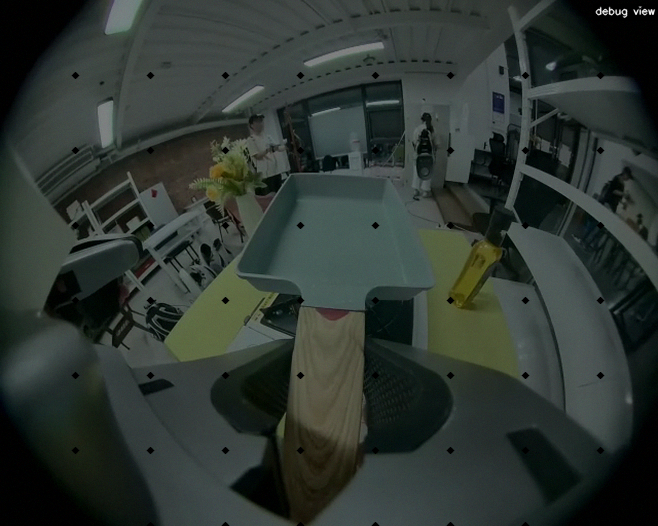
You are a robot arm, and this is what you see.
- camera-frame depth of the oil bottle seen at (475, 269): 23.0cm
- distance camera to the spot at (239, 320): 32.0cm
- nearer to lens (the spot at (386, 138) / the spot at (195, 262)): the spot at (195, 262)
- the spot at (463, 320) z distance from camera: 24.2cm
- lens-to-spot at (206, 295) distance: 39.3cm
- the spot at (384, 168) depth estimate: 336.1cm
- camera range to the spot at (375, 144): 327.9cm
